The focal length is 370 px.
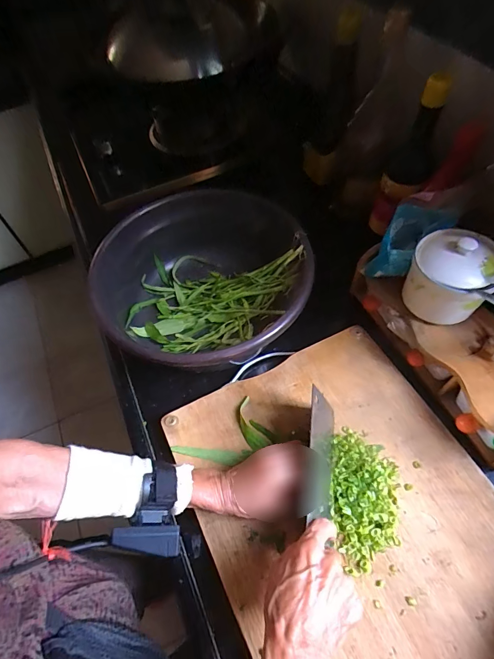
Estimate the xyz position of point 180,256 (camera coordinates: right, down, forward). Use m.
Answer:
(-0.117, -0.125, 0.640)

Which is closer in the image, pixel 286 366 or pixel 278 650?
pixel 278 650

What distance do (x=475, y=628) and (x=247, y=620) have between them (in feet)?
0.748

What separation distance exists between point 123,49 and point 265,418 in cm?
75.4

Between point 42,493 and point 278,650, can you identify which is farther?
point 42,493

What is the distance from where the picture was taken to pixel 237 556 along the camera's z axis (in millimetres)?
397

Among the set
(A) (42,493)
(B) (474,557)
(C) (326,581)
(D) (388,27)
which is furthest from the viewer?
(D) (388,27)

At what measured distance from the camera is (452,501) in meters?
0.422

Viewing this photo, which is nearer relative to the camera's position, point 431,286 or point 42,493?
point 42,493

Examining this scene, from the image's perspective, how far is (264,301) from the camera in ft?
1.834

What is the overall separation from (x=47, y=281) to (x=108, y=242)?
1.145m

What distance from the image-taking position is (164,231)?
60.9 cm

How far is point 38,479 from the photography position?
32.0 centimetres

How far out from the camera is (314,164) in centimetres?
72.5

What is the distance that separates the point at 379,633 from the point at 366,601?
0.091 feet

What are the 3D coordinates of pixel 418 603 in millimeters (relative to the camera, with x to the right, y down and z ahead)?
(177, 285, 371)

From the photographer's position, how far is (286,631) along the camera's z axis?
26.5 centimetres

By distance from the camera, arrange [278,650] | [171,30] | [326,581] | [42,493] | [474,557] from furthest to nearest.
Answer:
[171,30], [474,557], [42,493], [326,581], [278,650]

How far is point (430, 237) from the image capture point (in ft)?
1.540

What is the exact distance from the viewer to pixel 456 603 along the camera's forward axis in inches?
14.55

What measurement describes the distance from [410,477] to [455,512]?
5.7cm

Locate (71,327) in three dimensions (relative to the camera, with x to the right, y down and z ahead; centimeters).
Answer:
(-76.5, -0.4, 155.6)

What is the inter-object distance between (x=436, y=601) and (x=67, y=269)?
1.584 meters
